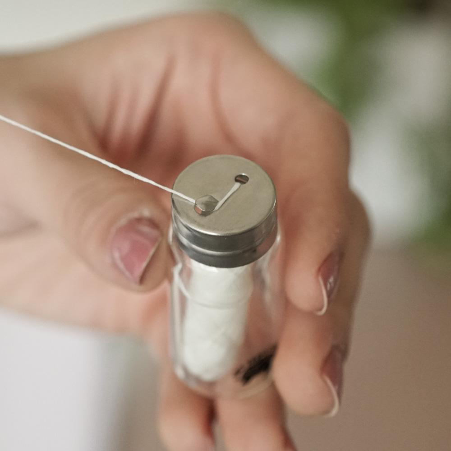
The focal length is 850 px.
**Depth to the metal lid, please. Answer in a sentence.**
The metal lid is at a depth of 15.4 cm.

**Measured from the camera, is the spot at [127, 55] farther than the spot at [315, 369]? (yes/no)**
yes

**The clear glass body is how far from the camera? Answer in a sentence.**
The distance between the camera and the clear glass body comes out to 17.7 cm.

